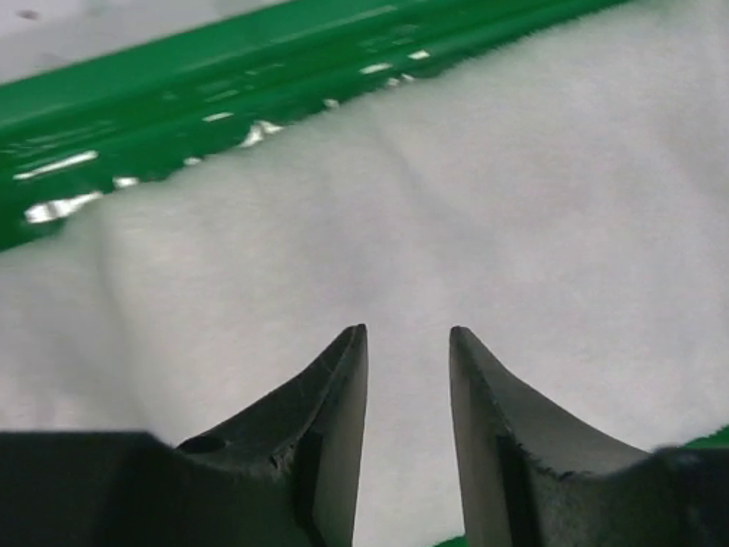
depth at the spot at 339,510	9.6 cm
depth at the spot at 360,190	20.6 cm
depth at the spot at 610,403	22.4 cm
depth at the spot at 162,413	21.8 cm
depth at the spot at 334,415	9.1 cm
